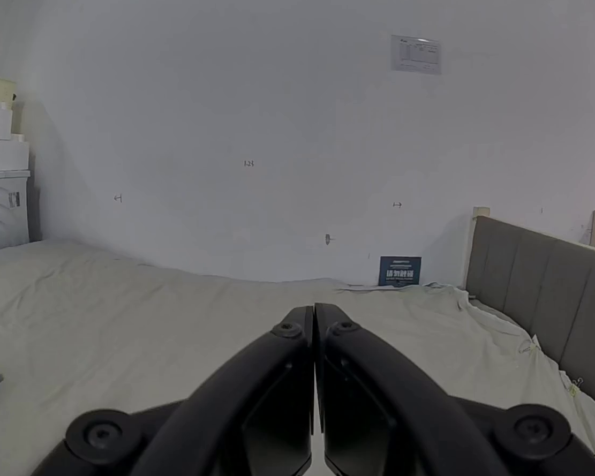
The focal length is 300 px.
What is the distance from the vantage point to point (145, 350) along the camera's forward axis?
25.68 inches

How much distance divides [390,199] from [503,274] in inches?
20.75

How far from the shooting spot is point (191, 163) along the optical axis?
1.209m

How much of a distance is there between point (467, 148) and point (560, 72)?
2.362ft

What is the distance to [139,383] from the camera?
53.9cm

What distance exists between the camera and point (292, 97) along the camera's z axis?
1116 millimetres

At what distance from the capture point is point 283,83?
3.628 ft

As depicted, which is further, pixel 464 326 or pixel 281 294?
pixel 281 294

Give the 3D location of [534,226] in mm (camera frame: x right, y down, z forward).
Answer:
(1090, 1, 1134)

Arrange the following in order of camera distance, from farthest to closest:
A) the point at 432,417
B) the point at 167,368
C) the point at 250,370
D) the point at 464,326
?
the point at 464,326, the point at 167,368, the point at 250,370, the point at 432,417

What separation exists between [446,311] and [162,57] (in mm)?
1525

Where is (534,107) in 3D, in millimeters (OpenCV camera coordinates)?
(1087, -543, 1014)

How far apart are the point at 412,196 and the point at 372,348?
3.881ft

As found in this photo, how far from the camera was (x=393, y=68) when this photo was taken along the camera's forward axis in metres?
1.053

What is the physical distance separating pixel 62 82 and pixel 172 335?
1.489 metres

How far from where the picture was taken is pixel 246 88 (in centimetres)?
112.2

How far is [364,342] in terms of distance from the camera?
0.269 ft

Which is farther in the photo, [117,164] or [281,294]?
[117,164]

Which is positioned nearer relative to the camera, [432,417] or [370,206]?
[432,417]

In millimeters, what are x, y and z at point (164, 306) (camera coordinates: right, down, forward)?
(-413, 224, 893)

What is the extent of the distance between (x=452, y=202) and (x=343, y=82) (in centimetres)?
67.1

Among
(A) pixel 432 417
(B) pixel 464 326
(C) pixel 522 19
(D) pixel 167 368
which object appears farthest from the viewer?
(C) pixel 522 19

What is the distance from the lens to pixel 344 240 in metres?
1.220
